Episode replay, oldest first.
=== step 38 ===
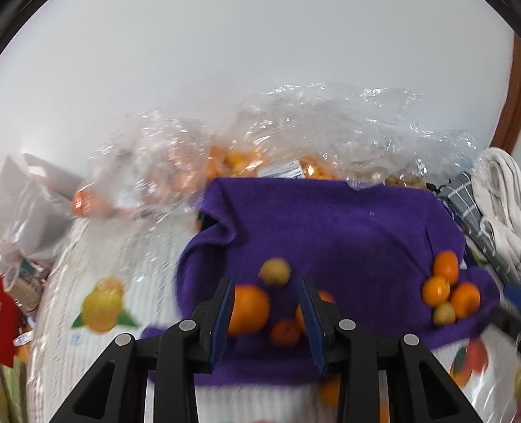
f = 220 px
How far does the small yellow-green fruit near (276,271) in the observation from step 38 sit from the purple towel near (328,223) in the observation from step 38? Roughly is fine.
4 in
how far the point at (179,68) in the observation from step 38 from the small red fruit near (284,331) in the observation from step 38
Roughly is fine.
14 in
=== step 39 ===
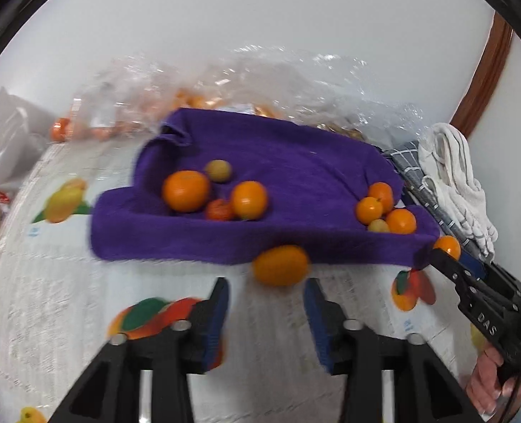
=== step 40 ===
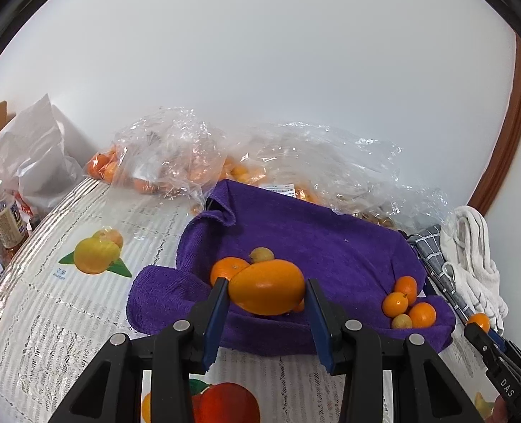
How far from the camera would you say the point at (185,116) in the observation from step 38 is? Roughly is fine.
12 in
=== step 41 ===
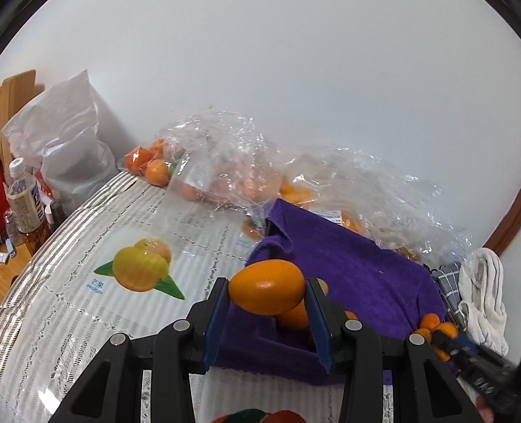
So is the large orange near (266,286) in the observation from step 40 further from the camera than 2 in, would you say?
Yes
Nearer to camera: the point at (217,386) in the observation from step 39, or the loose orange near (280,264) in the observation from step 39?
The point at (217,386) in the observation from step 39
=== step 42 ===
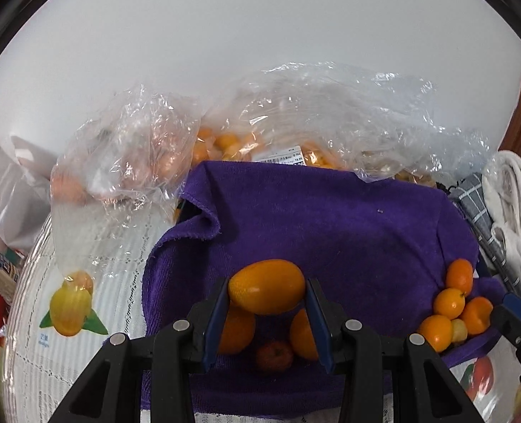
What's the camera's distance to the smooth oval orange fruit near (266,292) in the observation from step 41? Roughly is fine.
4 in
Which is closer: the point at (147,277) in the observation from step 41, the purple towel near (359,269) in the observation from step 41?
The point at (147,277) in the observation from step 41
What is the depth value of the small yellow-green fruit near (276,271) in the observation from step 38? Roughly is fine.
7 in
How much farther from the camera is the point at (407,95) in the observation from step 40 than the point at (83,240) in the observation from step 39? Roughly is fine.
7 in
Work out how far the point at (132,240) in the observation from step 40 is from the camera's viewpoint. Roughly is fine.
8 in
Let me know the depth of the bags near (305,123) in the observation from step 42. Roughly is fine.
10 in
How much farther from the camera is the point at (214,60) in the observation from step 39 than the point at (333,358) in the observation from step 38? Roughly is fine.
10 in
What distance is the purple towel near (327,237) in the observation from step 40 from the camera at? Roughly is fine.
12 in
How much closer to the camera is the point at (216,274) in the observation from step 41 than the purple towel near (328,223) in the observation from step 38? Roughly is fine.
2 in
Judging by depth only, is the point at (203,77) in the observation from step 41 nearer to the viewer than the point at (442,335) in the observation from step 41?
No
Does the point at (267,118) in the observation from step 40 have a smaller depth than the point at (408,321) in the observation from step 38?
No
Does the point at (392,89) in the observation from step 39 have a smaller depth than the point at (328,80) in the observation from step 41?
No
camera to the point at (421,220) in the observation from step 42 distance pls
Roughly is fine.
9 in
